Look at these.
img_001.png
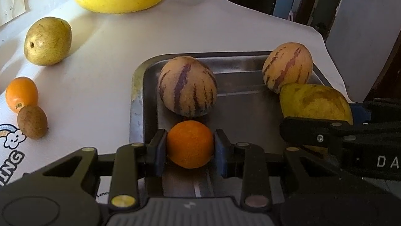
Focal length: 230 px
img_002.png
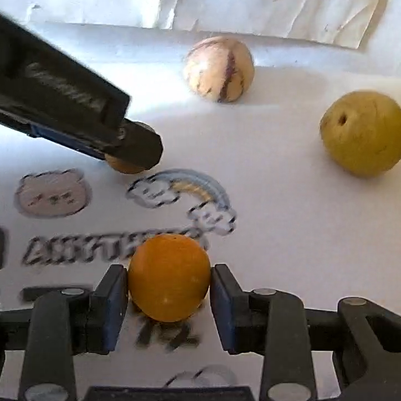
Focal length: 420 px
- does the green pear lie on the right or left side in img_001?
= left
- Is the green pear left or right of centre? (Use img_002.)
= right
